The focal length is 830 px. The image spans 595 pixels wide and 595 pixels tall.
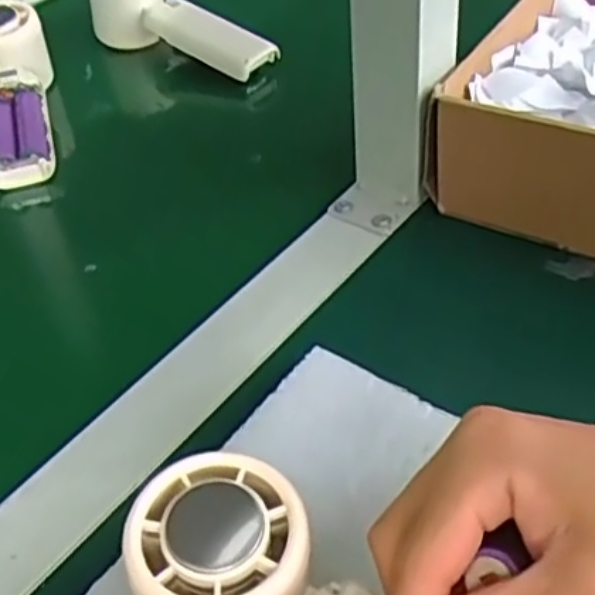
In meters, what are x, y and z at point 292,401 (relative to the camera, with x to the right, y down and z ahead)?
(-0.002, 0.044, 0.354)

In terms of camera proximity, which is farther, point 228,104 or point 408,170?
point 228,104

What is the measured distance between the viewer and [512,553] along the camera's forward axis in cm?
23.4

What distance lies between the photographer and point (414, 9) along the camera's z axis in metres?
0.384

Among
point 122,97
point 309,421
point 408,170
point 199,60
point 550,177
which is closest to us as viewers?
point 309,421

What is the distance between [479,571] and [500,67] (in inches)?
12.37

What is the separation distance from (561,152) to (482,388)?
4.71 inches

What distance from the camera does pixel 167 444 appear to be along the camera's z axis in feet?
1.179

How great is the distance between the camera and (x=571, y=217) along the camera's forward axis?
0.405m

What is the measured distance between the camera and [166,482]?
0.873 feet

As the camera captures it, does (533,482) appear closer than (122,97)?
Yes

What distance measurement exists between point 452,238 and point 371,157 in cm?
6.4

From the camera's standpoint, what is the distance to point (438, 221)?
0.453 metres

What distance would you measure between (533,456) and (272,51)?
1.397 feet

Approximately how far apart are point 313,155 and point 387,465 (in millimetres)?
334

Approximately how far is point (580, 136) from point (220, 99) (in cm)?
30.1

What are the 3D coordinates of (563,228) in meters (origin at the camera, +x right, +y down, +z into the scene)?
(0.132, -0.034, 0.412)

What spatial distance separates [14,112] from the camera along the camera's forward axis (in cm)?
53.4

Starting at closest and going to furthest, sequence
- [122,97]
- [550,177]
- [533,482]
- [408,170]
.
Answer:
1. [533,482]
2. [550,177]
3. [408,170]
4. [122,97]

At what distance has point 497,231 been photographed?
44.0cm

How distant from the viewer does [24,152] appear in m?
0.511

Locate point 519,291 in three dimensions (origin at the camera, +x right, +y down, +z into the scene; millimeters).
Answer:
(109, -3, 408)
